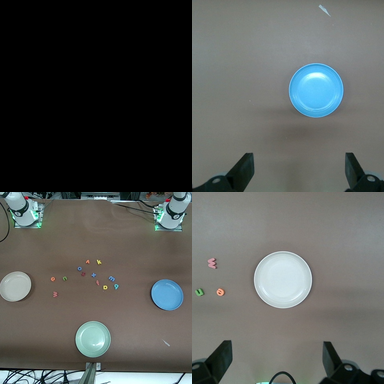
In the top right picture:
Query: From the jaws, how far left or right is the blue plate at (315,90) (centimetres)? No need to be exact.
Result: 3cm right
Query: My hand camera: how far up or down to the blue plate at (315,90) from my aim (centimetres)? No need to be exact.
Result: 5cm up
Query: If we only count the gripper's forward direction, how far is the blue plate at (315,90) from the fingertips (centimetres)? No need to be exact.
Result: Roughly 42cm
